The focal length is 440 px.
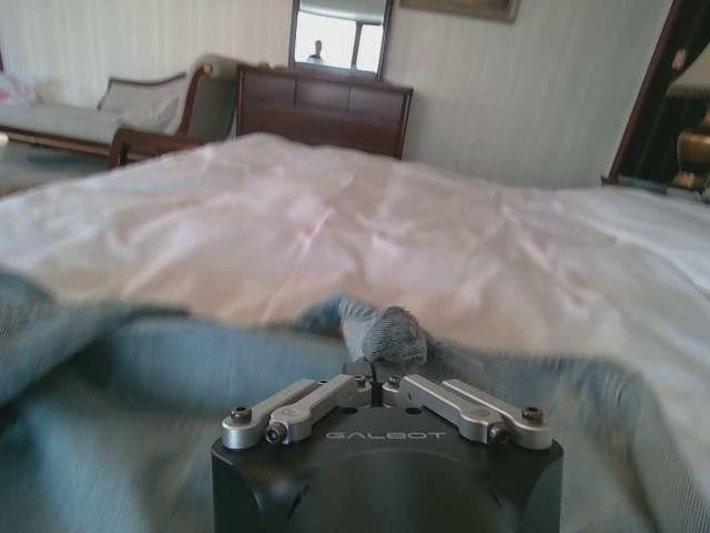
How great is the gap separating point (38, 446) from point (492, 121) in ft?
11.28

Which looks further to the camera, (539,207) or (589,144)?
(589,144)

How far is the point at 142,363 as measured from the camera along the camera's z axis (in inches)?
12.33

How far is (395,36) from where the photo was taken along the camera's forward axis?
10.128ft

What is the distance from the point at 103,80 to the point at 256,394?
397.7 cm

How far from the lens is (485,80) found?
3125 mm

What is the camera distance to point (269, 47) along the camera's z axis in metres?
3.21

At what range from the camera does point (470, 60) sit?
3087 mm

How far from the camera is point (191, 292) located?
0.47 m

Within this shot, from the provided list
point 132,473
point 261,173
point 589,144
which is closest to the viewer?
point 132,473

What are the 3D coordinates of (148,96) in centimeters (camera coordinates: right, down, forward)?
(-156.9, -134.7, 333.8)

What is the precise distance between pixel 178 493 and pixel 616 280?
0.67 meters

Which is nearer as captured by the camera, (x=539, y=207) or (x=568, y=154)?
(x=539, y=207)

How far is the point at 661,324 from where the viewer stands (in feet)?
1.76

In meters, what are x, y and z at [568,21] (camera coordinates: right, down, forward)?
(1.485, -1.690, 2.927)

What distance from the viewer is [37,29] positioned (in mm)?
3336

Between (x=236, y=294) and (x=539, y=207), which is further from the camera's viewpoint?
(x=539, y=207)

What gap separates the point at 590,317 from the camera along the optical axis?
0.53 metres

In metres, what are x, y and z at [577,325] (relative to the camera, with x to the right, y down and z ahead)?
(0.269, 0.067, 0.511)

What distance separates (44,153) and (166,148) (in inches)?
103.82

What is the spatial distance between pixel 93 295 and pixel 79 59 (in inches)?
152.96

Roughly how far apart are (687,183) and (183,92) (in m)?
2.80

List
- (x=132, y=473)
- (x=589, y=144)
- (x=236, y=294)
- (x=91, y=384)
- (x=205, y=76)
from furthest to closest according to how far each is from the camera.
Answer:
(x=589, y=144), (x=205, y=76), (x=236, y=294), (x=91, y=384), (x=132, y=473)
